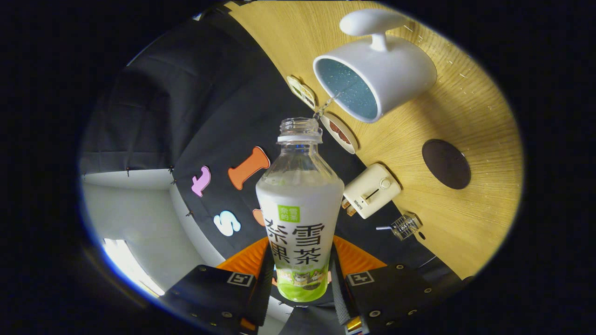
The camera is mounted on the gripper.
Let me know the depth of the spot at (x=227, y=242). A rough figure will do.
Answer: That's 93 centimetres.
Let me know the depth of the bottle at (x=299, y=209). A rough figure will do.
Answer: That's 8 centimetres.
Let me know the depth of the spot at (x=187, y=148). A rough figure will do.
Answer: That's 103 centimetres.
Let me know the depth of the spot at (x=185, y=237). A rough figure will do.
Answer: That's 160 centimetres.
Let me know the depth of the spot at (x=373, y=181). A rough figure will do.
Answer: That's 36 centimetres.
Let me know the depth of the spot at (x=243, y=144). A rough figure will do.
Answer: That's 83 centimetres.
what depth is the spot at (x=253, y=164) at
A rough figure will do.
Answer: Close to 81 centimetres.
